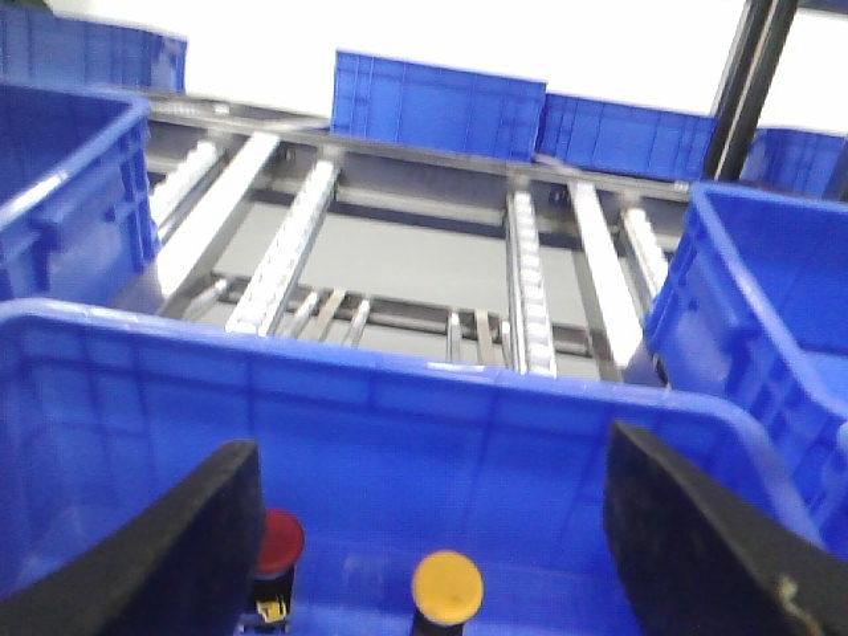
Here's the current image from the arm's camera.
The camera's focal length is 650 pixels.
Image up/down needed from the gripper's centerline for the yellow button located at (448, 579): down
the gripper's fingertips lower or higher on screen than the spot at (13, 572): higher
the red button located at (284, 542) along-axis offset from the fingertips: 18.4cm
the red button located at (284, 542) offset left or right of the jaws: left 7.5cm
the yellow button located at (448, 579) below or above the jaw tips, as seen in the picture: below
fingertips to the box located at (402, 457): 27.2cm
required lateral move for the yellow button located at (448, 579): right
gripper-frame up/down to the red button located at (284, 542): down 17.0cm
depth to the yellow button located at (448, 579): 33.9cm
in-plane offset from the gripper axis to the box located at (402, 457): left 1.3cm and down 14.8cm
